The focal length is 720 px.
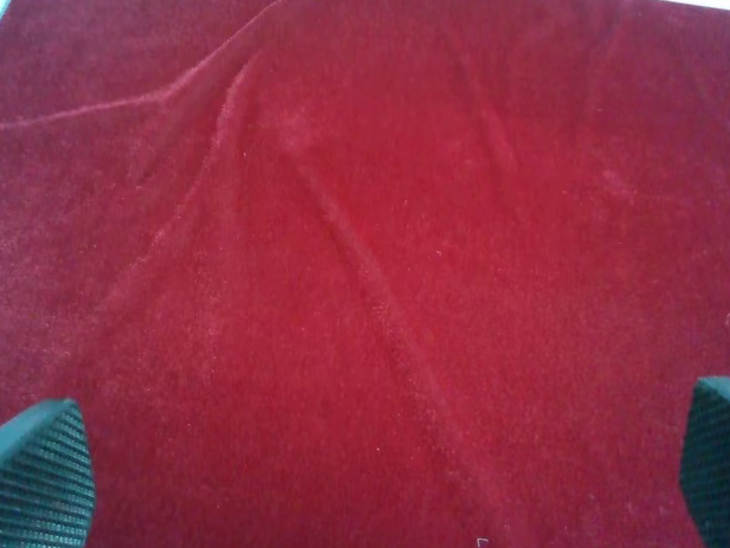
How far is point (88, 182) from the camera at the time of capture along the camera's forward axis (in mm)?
440

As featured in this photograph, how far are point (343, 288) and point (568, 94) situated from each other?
0.804 feet

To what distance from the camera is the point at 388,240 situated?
443mm

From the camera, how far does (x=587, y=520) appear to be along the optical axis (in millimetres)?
366

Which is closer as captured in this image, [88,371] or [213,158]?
[88,371]

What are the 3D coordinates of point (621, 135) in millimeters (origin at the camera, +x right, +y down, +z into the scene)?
(184, -99, 520)

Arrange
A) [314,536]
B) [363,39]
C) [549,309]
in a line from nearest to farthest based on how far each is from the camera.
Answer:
[314,536] → [549,309] → [363,39]

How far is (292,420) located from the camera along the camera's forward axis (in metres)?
0.37

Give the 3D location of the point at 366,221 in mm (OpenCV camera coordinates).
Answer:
(1, -33, 449)

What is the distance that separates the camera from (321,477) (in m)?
0.36

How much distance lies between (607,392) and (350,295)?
0.15 metres

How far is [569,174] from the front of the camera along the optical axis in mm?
493

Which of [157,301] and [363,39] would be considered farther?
[363,39]

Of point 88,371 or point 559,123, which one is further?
point 559,123

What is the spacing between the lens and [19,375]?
370 millimetres

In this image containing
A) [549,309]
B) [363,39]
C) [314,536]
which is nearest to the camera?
[314,536]

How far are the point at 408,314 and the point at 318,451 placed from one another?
0.317 feet

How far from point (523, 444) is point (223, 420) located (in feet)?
0.52

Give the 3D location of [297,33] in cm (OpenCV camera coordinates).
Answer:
(-5.0, -17.8, 53.6)

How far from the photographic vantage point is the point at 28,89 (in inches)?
18.72

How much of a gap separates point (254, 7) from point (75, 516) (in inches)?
19.46

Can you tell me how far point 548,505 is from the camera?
1.205ft

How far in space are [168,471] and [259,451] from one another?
4.4 cm
